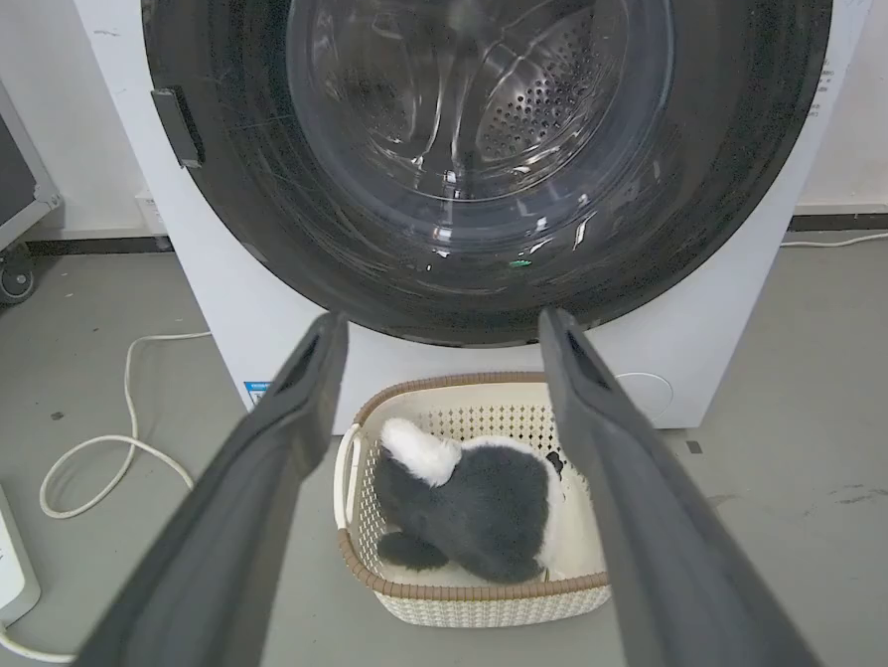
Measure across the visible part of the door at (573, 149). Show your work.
Actual span ≈ 47.5 cm
Opposite edges: (174, 149), (791, 149)
Apparent span = 791 − 174 = 617 px
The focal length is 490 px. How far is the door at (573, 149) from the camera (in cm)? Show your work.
Depth = focal length × actual span ÷ apparent span = 490 × 47.5 ÷ 617 = 37.7 cm
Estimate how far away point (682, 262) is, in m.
0.424
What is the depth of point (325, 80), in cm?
41.1
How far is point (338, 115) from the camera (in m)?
0.431
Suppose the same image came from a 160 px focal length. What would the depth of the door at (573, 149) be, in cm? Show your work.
Depth = focal length × actual span ÷ apparent span = 160 × 47.5 ÷ 617 = 12.3 cm
